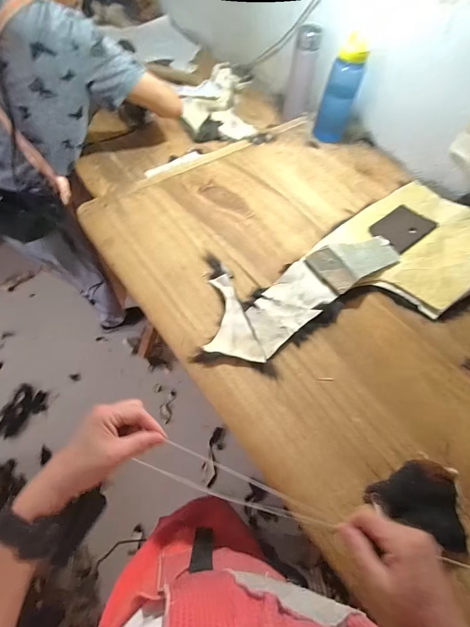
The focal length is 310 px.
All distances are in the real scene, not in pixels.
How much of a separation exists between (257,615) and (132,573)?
31.9 centimetres

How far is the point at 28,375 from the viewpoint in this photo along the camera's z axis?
4.931ft

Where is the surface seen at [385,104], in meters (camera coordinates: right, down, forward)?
(0.379, -0.527, 0.781)

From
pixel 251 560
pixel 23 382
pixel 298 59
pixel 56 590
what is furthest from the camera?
pixel 23 382

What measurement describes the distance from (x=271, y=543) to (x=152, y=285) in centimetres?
54.1

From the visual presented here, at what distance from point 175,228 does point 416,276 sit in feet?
1.673

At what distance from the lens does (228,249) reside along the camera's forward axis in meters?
0.642

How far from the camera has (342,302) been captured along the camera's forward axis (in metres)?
0.595

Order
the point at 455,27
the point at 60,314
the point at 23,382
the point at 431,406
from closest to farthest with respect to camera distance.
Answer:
1. the point at 431,406
2. the point at 455,27
3. the point at 23,382
4. the point at 60,314

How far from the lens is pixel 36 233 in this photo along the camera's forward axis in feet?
2.832

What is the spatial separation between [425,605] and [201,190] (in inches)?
29.91

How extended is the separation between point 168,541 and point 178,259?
512mm

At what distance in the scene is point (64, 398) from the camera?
145.8 cm

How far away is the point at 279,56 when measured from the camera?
3.136 feet

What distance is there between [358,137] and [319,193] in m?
0.262

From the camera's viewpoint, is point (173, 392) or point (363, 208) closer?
point (363, 208)

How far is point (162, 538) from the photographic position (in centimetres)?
55.2

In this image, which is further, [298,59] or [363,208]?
[298,59]

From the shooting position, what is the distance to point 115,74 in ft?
2.285

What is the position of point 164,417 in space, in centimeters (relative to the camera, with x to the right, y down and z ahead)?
(-32.6, 47.6, 142.1)

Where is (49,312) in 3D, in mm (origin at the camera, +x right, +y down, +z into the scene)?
(-984, -6, 1641)

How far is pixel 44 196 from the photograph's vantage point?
2.627 feet

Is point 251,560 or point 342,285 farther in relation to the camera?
point 342,285
